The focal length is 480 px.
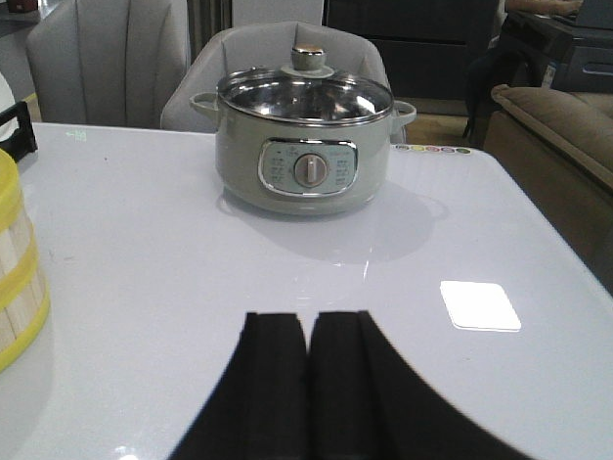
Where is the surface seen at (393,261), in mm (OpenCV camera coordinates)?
(103, 38, 575)

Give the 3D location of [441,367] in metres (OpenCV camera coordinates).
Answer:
(0.121, 0.123, 0.440)

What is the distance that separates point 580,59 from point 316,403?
75.76 inches

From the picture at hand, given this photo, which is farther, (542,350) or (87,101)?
(87,101)

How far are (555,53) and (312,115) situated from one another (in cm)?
152.2

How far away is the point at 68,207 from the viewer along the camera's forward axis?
624 mm

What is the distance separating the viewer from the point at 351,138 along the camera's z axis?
576mm

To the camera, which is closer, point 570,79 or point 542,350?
point 542,350

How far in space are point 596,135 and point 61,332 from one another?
127.7 cm

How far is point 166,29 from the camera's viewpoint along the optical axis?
1322 millimetres

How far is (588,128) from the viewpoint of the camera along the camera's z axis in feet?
4.14

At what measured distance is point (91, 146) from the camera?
78.9 cm

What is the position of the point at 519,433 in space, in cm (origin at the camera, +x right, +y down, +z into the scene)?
(16.9, 16.1, 39.1)

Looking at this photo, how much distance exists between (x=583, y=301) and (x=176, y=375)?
43.7 centimetres

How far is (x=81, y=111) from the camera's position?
147.9cm

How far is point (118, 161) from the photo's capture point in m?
0.75

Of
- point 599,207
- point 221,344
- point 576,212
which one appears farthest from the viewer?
point 576,212

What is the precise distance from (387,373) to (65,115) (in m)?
1.60

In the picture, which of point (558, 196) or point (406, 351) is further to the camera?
point (558, 196)

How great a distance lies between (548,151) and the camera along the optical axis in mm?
1359

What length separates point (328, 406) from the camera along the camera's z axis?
0.287 feet

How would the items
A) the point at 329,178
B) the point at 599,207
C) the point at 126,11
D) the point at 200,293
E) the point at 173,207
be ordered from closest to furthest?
the point at 200,293
the point at 329,178
the point at 173,207
the point at 599,207
the point at 126,11

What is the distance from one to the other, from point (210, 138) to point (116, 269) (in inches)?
15.39
